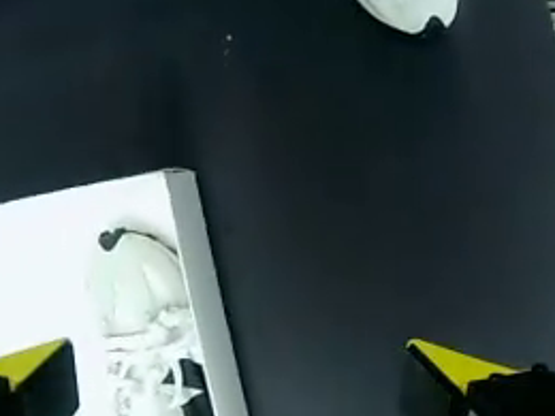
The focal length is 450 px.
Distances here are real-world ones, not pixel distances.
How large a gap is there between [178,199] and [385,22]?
23.9 centimetres

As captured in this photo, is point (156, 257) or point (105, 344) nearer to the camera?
point (105, 344)

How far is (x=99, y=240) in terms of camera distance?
364 millimetres

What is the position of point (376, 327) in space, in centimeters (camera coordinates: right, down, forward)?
(9.7, 11.6, 42.0)

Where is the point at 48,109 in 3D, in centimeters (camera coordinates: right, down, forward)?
(-22.4, -9.6, 39.3)

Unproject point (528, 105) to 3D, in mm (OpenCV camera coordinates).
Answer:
(260, -101, 403)

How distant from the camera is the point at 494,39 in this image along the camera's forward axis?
1.299 feet

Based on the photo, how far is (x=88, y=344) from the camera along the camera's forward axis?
41.1 centimetres

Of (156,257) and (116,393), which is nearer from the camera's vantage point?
(116,393)

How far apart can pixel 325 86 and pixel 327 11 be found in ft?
0.239

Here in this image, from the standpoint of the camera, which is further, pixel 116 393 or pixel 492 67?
pixel 492 67

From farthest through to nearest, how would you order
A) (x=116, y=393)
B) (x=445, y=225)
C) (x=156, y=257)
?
(x=445, y=225) → (x=156, y=257) → (x=116, y=393)

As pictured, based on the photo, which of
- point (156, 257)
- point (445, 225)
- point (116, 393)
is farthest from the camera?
point (445, 225)

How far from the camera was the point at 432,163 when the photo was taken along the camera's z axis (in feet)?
1.334

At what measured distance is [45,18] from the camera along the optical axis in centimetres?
38.4

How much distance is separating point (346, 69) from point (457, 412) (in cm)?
35.5

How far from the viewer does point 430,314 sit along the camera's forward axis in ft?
1.380

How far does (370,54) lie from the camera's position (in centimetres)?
39.5

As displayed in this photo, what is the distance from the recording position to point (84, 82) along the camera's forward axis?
1.284 feet

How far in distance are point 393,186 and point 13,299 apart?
399 mm

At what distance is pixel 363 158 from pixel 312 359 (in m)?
0.198

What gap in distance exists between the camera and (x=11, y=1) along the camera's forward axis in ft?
1.250

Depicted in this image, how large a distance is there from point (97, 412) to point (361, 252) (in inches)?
12.72
